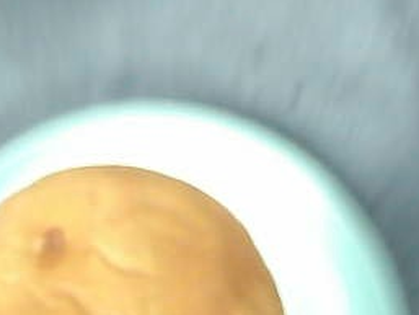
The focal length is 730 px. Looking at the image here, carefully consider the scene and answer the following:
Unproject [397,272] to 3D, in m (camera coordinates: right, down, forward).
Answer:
(0.079, 0.049, 0.325)

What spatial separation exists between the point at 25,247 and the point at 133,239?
16mm

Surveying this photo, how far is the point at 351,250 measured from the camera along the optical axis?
30.2 centimetres

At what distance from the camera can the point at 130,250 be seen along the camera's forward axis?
0.102 m

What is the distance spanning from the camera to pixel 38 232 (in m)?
0.104

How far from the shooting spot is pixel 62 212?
106mm

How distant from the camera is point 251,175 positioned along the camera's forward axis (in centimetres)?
31.1

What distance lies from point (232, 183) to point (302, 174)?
29 mm

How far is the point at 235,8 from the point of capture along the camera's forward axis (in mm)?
339

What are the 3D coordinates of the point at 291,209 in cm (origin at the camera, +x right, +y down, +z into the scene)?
(3.3, 2.2, 31.0)

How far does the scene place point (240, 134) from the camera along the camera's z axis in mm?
307

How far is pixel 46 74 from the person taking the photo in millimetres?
328

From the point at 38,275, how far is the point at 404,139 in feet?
0.850

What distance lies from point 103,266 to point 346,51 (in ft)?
0.844

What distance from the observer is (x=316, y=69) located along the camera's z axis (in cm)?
33.6

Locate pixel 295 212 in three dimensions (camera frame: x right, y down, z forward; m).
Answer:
(0.035, 0.023, 0.309)
